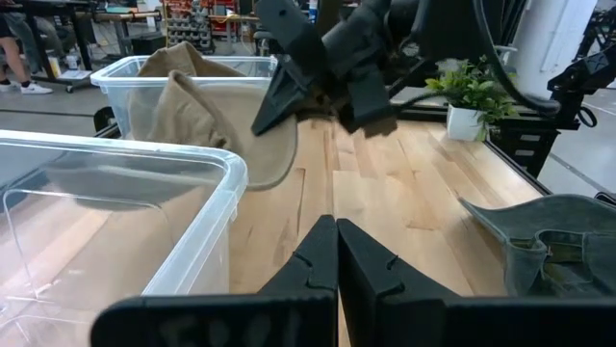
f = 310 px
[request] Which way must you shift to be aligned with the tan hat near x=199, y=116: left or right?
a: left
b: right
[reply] a
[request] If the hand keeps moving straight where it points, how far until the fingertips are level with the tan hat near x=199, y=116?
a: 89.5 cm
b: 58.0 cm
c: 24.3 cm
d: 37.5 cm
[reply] c
